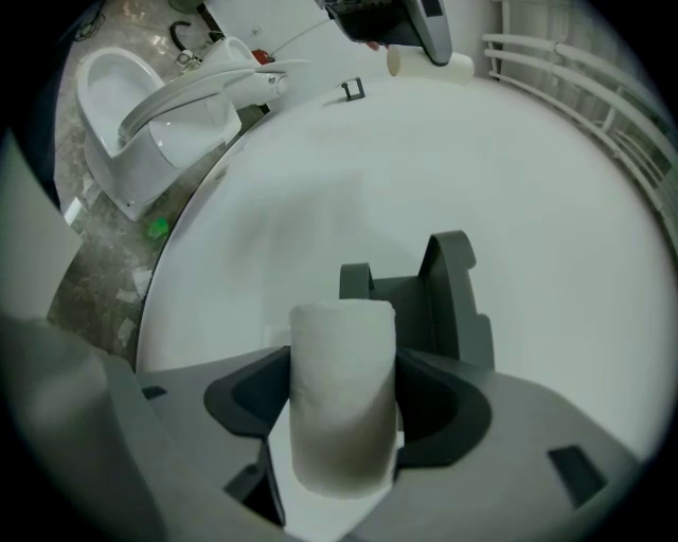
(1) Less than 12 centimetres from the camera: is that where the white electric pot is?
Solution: not in view
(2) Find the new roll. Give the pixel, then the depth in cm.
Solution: (341, 407), 6.3 centimetres
